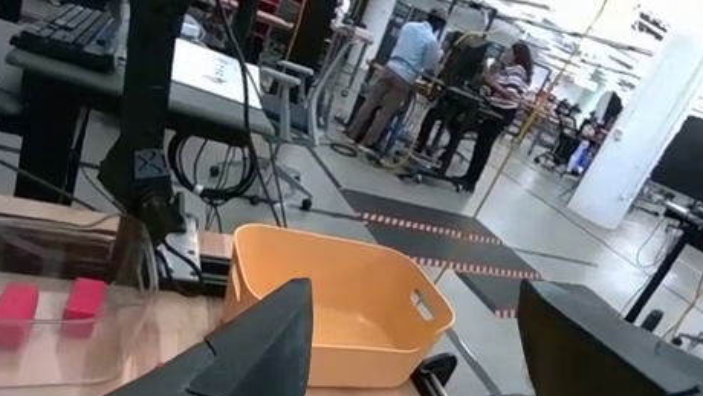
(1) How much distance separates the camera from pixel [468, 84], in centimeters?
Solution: 493.7 centimeters
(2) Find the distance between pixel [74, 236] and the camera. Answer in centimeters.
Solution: 61.6 centimeters
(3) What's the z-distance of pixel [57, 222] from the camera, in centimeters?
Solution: 67.4 centimeters
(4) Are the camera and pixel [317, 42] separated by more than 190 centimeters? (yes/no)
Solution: yes
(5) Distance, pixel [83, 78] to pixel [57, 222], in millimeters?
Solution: 297 millimeters
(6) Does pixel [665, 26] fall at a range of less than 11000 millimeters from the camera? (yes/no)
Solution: yes
